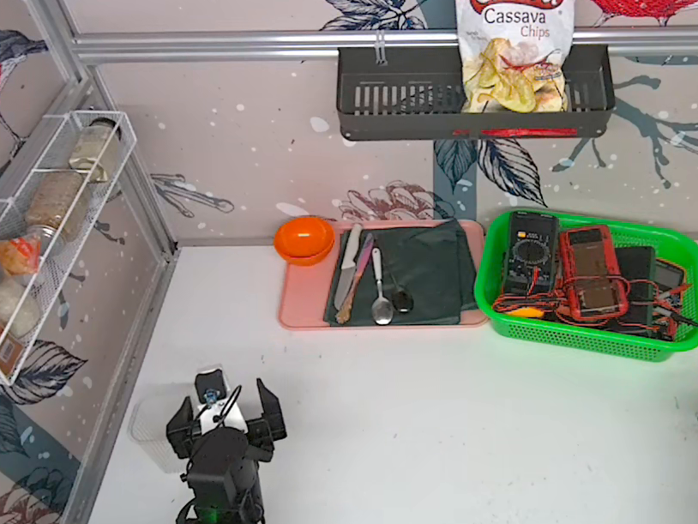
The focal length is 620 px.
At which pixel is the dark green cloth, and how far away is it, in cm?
(430, 262), 118.3 cm
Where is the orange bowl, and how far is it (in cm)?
(300, 241), 117.9 cm
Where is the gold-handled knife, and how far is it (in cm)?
(348, 274), 117.0 cm
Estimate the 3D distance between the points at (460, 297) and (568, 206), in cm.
30.7
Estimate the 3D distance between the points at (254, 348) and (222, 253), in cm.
25.5
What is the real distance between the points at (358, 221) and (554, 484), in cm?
62.8
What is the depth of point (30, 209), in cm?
77.5
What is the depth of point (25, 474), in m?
0.869
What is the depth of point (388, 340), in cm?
109.7
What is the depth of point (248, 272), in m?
1.192
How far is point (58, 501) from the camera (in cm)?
93.3
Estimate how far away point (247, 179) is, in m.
1.171
